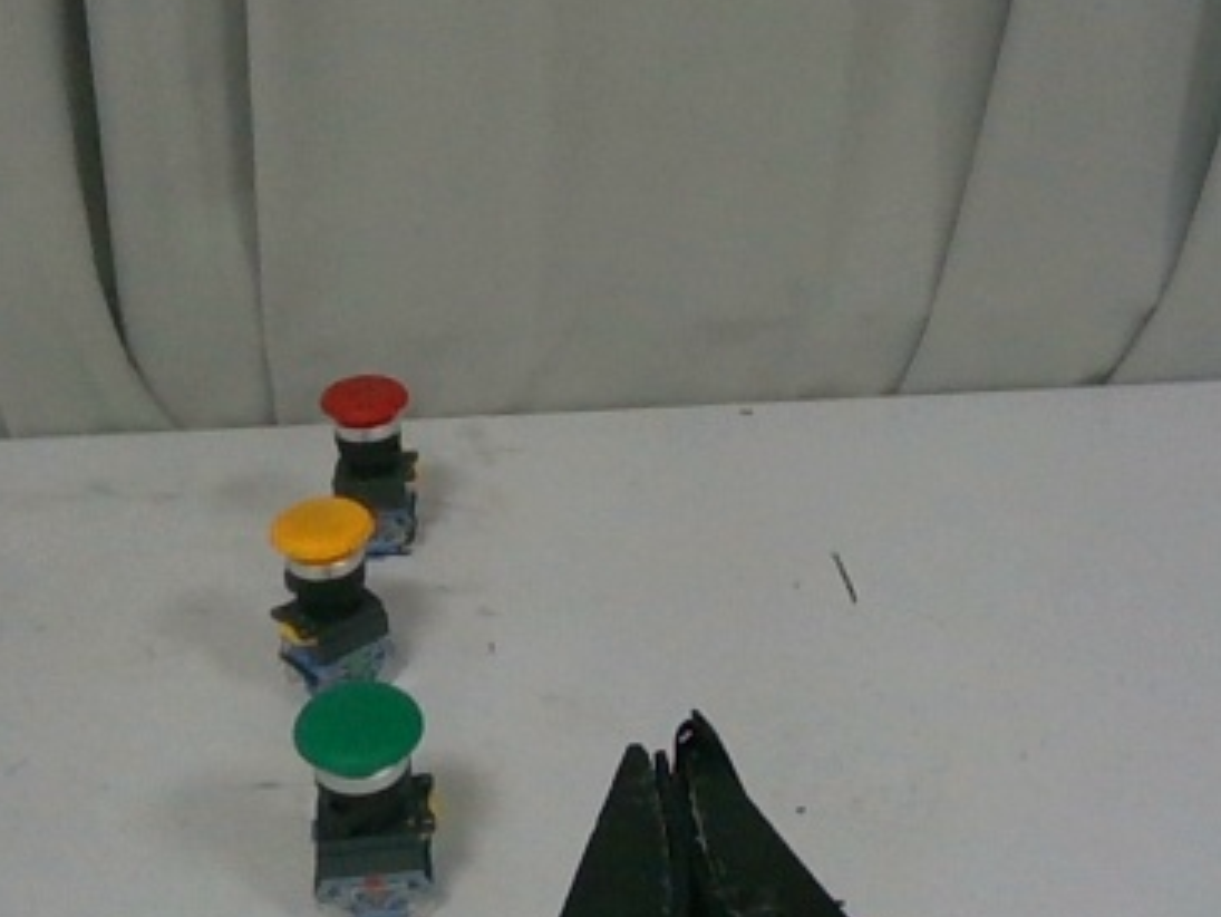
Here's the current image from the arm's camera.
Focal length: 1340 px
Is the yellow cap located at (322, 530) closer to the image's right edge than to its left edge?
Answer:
no
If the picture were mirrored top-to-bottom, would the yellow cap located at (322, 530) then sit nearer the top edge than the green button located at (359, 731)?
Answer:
no
